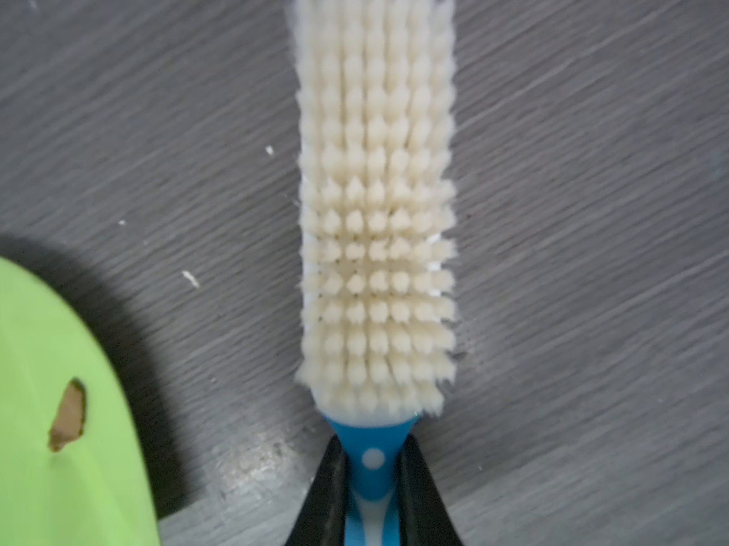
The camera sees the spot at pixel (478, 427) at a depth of 93 mm.
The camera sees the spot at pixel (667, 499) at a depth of 93 mm.
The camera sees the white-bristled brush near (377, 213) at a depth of 71 mm.
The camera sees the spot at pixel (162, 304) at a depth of 90 mm.
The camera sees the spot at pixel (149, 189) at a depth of 87 mm.
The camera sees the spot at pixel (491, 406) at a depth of 92 mm.
